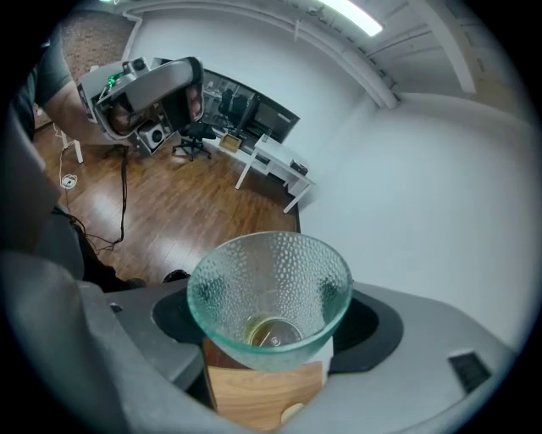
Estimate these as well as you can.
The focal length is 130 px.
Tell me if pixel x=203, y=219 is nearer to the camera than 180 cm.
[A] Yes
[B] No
[A] Yes
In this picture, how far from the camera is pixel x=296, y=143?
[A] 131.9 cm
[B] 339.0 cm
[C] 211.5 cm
[C] 211.5 cm
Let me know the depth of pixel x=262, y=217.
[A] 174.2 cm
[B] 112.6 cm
[A] 174.2 cm
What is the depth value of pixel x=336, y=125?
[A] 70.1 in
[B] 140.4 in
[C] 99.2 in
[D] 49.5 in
[A] 70.1 in
